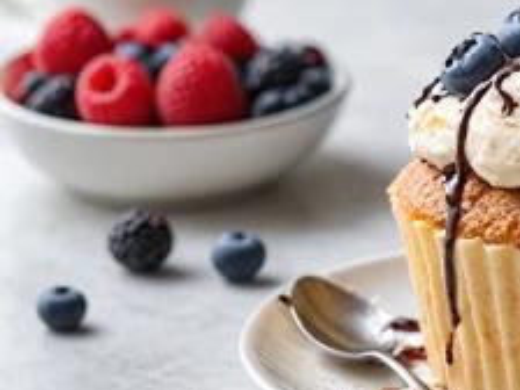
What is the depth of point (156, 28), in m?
0.998
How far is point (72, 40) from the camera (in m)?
0.982
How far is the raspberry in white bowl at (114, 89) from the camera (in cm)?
95.7
